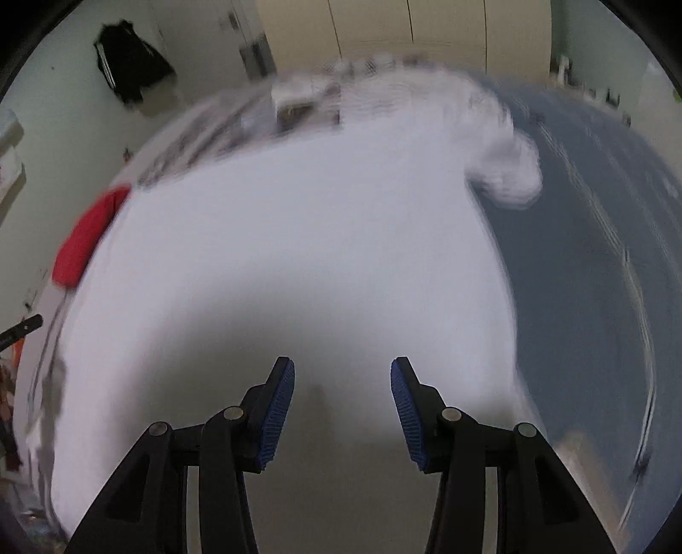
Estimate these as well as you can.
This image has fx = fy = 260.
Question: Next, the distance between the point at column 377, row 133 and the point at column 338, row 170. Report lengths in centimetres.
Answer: Roughly 9.5 centimetres.

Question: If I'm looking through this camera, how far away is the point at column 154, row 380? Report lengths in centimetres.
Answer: Roughly 17.4 centimetres.

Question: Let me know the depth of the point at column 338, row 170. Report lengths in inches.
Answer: Roughly 10.6 inches.

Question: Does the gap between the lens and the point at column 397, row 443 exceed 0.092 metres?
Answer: Yes.

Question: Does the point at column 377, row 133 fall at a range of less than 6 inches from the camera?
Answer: No.

